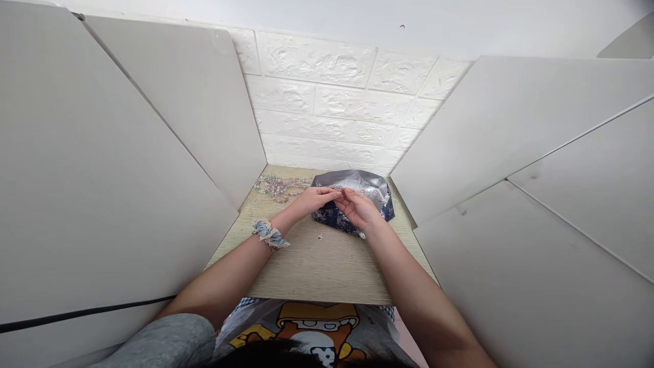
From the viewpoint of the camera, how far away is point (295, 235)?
1.095 feet

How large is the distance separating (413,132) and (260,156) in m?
0.394

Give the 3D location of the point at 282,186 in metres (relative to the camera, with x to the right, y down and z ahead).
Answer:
(-0.112, 0.005, 0.430)

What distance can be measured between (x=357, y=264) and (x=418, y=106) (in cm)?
43.2

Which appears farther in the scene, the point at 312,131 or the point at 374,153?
the point at 374,153

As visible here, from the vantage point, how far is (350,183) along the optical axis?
45.4 cm

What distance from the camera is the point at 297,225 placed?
0.353 meters

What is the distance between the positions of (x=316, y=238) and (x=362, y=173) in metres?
0.251

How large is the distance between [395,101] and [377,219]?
31.2 cm

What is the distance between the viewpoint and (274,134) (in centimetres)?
41.4

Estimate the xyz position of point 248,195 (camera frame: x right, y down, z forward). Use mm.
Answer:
(-190, 34, 403)

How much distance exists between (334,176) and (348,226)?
7.04 inches

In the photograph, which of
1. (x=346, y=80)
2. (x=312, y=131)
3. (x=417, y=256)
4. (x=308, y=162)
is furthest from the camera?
(x=308, y=162)

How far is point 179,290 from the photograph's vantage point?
0.686 ft

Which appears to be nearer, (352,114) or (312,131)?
(352,114)

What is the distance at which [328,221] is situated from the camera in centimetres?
35.1

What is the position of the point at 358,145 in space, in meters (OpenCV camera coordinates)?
(0.090, -0.136, 0.430)

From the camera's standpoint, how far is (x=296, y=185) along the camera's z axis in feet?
1.457

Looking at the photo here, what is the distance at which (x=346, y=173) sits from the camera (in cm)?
44.4

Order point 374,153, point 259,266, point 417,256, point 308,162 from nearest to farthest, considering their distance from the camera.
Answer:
point 259,266 → point 417,256 → point 374,153 → point 308,162

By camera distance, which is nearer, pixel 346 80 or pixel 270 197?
pixel 346 80

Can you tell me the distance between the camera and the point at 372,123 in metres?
0.374

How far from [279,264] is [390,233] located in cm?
20.9
